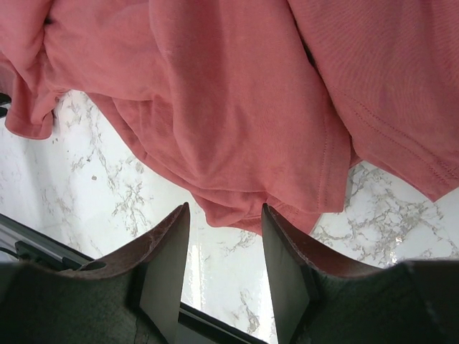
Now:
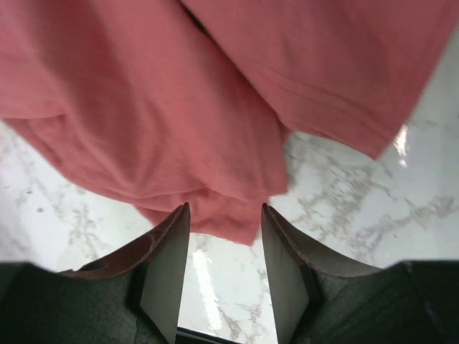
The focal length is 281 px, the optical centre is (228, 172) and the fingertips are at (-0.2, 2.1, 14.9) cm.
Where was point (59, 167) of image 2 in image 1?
[131, 145]
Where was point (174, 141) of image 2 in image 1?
[250, 146]
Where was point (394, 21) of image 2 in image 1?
out of view
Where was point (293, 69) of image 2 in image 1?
[384, 112]
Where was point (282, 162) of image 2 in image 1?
[345, 185]
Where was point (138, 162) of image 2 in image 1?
[214, 158]
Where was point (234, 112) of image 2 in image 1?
[318, 135]
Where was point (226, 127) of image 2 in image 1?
[306, 146]
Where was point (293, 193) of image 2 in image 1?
[345, 213]
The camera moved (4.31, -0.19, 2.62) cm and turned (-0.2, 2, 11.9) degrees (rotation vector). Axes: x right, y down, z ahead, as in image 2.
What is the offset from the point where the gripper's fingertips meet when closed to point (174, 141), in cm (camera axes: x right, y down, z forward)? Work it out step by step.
Match in image 1: (250, 146)
Lens distortion: small
With the camera's turn undone = (250, 146) rotated by (0.2, -2, -11.9) degrees = (234, 142)
Disparity in x = 234 - 174 = 60 px
Pixels from centre = 234 - 228 = 6 px
Depth = (focal length * move right - pixels from centre * move ahead) / disparity = (281 * 4.31 - 6 * 2.62) / 60 = (1211.11 - 15.72) / 60 = 1195.39 / 60 = 19.9 cm
Right of the camera = (x - centre x) * depth / focal length = (174 - 228) * 19.9 / 281 = -3.8 cm
Down from the camera = (y - centre y) * depth / focal length = (141 - 172) * 19.9 / 281 = -2.2 cm
From the fingertips = (right, down, depth) - fingertips = (-3.8, -2.2, 19.9) - (-0.2, 2.1, 14.9) = (-3.6, -4.3, 5.0) cm
Between the fingers? no
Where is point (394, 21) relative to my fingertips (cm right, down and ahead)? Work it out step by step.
Match in image 1: out of view, so can't triangulate
Estimated depth ~ 12.9 cm
Right of the camera ~ 7.8 cm
Down from the camera ~ -7.0 cm
From the fingertips = (right, down, depth) - fingertips = (7.8, -7.0, 12.9) - (-0.2, 2.1, 14.9) = (8.0, -9.1, -2.0) cm
Between the fingers? no
